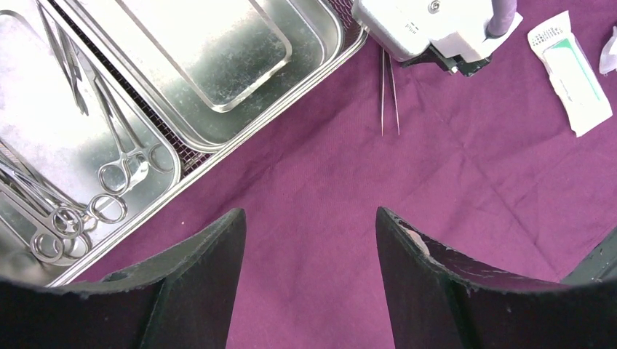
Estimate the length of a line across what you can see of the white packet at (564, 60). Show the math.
True size ≈ 12.7 cm
Opposite edges: (545, 21), (597, 125)
Size in pixels = sqrt((597 - 545)^2 + (125 - 21)^2) = 116 px
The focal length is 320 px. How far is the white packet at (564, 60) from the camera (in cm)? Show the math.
Distance from the camera = focal length * true size / size in pixels = 320 * 12.7 / 116 = 35.0 cm
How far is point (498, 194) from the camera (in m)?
0.331
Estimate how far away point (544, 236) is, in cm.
33.9
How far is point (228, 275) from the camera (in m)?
0.118
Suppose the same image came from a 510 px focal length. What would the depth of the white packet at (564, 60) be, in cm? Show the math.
Distance from the camera = focal length * true size / size in pixels = 510 * 12.7 / 116 = 55.8 cm
